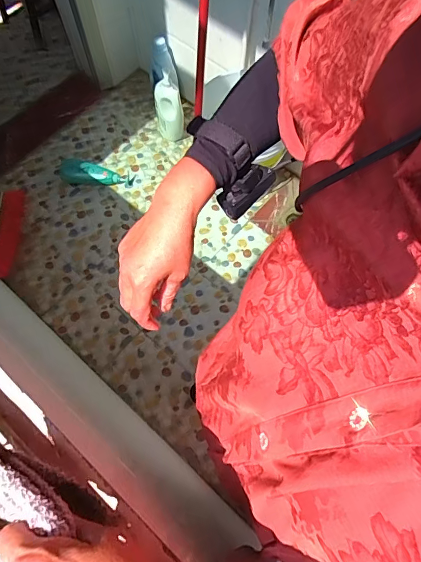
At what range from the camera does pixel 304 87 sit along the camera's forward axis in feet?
1.19

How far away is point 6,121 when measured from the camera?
1765mm

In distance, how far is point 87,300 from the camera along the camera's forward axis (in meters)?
1.46

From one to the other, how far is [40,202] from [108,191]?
0.27 metres

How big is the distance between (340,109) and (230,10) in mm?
1126

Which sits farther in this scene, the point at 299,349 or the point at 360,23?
the point at 360,23

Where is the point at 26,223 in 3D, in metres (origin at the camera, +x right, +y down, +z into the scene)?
(-0.719, -0.224, 1.583)

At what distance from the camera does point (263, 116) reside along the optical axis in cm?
41.8

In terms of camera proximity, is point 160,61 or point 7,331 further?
point 160,61

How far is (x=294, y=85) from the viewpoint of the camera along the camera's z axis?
0.37m

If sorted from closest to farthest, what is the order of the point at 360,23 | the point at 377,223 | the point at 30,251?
the point at 377,223, the point at 360,23, the point at 30,251

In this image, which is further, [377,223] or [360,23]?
[360,23]

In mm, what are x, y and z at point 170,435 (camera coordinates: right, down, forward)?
(-126, 492, 1287)

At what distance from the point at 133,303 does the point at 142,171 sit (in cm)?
134.7

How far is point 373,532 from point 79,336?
1305mm

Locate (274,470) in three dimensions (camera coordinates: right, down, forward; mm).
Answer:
(43, 127, 271)

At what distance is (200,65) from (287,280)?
1084mm

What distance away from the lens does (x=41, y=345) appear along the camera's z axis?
135.1cm

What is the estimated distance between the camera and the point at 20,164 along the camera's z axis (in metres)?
1.68

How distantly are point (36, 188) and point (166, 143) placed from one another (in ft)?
1.84

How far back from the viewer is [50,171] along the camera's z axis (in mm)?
1653

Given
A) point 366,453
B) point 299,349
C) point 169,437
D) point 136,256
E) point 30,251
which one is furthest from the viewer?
point 30,251

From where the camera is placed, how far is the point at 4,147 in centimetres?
176.2
